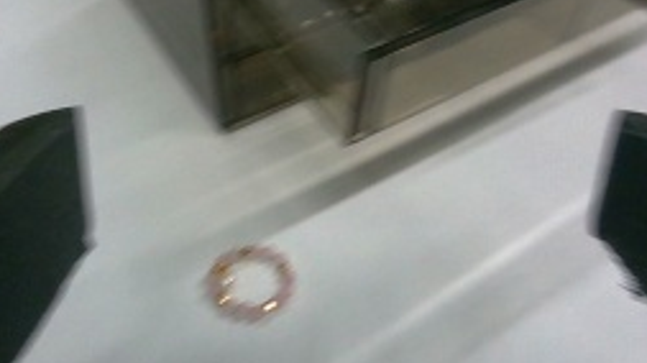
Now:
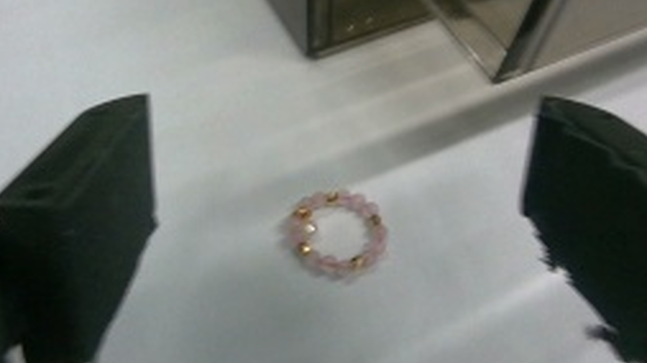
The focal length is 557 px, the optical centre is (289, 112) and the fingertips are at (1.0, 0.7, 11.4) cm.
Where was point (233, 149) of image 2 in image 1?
[157, 217]
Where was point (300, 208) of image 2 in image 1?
[218, 264]
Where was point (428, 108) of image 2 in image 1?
[329, 166]
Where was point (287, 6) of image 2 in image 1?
[201, 87]
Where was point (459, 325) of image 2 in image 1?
[362, 348]
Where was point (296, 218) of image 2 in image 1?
[215, 273]
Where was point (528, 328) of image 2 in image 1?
[421, 341]
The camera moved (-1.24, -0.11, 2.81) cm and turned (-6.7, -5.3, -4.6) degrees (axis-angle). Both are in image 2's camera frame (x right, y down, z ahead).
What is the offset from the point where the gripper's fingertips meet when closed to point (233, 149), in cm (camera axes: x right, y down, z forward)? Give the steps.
In image 1: (157, 217)
Lens distortion: small
Corrected for the turn = (157, 217) rotated by (6.7, 5.3, 4.6) degrees = (207, 141)
Parallax in x = 207 - 233 = -26 px
Pixels from centre = 207 - 289 = -82 px
Depth = (focal length * move right - pixels from centre * move ahead) / parallax = (557 * (-1.24) - (-82) * 2.81) / (-26) = (-690.68 - (-230.42)) / (-26) = -460.26 / (-26) = 17.7 cm
Right of the camera = (x - centre x) * depth / focal length = (233 - 289) * 17.7 / 557 = -1.8 cm
Down from the camera = (y - centre y) * depth / focal length = (149 - 112) * 17.7 / 557 = 1.2 cm
From the fingertips = (right, down, depth) - fingertips = (-1.8, 1.2, 17.7) - (1.0, 0.7, 11.4) = (-2.8, 0.5, 6.3) cm
Between the fingers? no
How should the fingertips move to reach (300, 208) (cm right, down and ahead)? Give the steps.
In image 1: (218, 264)
Lens distortion: small
Corrected for the turn = (218, 264) rotated by (6.7, 5.3, 4.6) degrees = (262, 191)
Parallax in x = 262 - 300 = -38 px
Pixels from centre = 262 - 289 = -27 px
Depth = (focal length * move right - pixels from centre * move ahead) / parallax = (557 * (-1.24) - (-27) * 2.81) / (-38) = (-690.68 - (-75.87)) / (-38) = -614.81 / (-38) = 16.2 cm
Right of the camera = (x - centre x) * depth / focal length = (300 - 289) * 16.2 / 557 = 0.3 cm
Down from the camera = (y - centre y) * depth / focal length = (208 - 112) * 16.2 / 557 = 2.8 cm
From the fingertips = (right, down, depth) - fingertips = (0.3, 2.8, 16.2) - (1.0, 0.7, 11.4) = (-0.7, 2.1, 4.8) cm
Between the fingers? no
